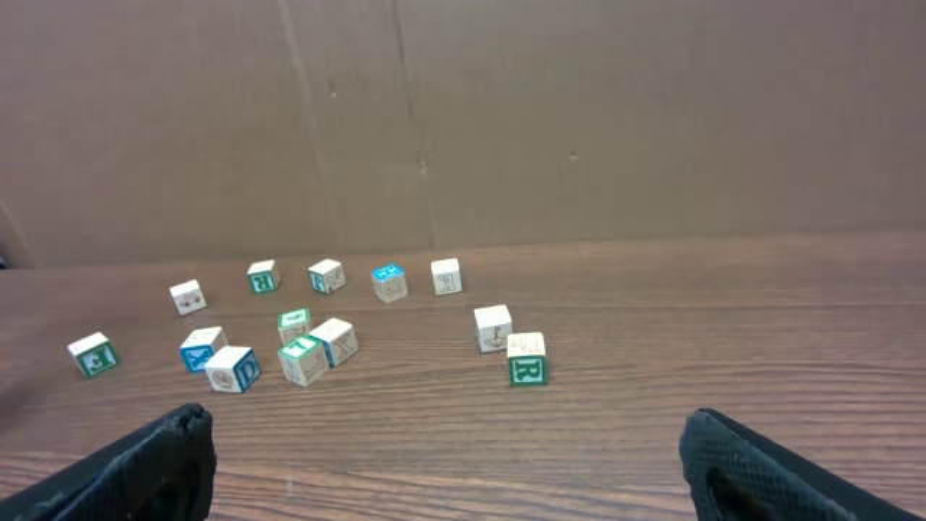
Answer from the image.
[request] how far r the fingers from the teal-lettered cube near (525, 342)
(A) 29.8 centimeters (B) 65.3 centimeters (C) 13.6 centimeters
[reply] (A)
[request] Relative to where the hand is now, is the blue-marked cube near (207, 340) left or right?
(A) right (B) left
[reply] (B)
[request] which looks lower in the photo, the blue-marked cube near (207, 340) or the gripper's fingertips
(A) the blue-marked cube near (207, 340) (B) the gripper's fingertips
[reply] (B)
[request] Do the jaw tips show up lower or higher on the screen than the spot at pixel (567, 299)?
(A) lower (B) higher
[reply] (A)
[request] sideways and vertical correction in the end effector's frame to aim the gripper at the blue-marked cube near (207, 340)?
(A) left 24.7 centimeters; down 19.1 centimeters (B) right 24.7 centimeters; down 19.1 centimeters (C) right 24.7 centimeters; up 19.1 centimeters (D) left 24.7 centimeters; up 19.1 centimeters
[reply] (A)
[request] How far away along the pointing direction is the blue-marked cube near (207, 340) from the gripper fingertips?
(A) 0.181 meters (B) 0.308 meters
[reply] (B)
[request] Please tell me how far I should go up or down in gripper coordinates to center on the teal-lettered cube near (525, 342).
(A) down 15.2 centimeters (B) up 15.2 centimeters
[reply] (A)
